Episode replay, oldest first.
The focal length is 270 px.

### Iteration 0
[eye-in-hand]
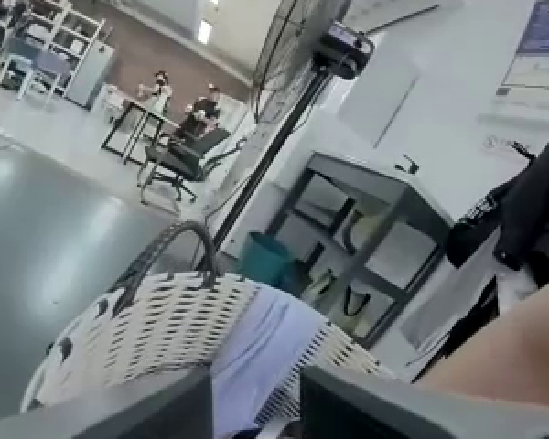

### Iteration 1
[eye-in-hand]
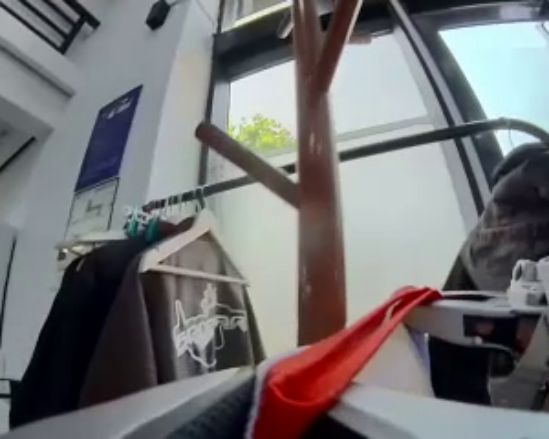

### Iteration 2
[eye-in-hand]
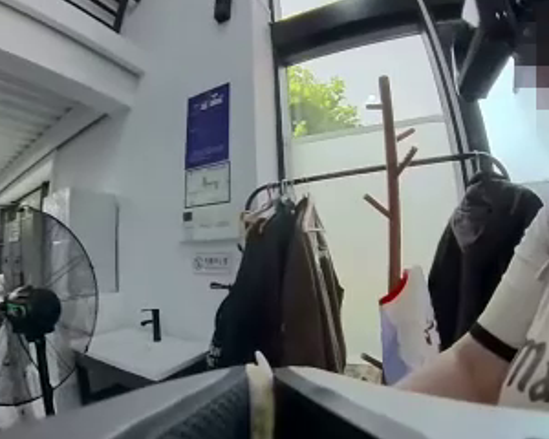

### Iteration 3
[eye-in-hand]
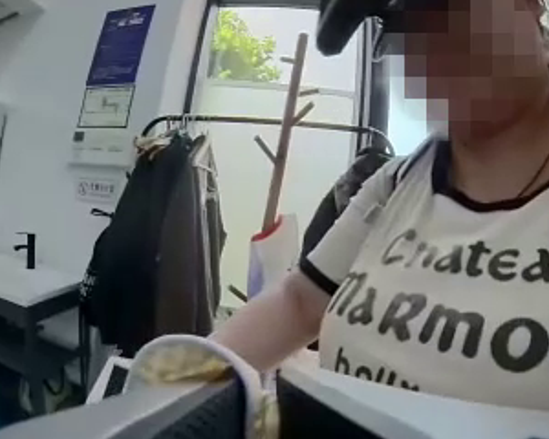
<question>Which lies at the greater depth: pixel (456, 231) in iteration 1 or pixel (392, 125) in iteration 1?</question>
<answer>pixel (392, 125) in iteration 1</answer>
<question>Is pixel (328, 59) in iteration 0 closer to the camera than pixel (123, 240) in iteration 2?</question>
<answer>yes</answer>
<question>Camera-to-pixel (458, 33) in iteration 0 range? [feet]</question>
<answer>4.8 ft</answer>
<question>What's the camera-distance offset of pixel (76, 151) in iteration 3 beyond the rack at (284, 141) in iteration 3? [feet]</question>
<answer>1.3 ft</answer>
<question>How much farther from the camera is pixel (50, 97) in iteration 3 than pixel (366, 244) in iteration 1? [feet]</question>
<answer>1.0 ft</answer>
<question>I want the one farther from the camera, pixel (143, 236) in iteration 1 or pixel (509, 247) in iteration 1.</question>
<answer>pixel (143, 236) in iteration 1</answer>
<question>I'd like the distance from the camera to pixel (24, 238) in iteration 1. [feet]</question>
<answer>3.7 ft</answer>
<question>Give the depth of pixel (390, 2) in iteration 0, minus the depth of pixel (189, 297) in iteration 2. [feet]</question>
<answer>2.8 ft</answer>
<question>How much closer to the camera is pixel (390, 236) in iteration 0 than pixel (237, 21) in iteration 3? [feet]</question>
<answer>0.9 ft</answer>
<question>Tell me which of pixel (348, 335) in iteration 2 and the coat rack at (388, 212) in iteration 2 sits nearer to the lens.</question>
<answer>the coat rack at (388, 212) in iteration 2</answer>
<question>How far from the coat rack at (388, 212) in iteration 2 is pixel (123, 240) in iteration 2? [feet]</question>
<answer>5.4 ft</answer>
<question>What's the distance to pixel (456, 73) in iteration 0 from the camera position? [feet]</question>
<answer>4.5 ft</answer>
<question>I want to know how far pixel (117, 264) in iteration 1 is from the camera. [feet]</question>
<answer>1.3 ft</answer>
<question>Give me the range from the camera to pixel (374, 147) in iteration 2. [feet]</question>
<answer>4.7 ft</answer>
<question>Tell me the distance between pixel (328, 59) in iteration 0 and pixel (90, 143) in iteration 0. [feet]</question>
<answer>10.9 ft</answer>
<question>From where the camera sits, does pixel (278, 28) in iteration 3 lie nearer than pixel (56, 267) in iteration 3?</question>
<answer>no</answer>
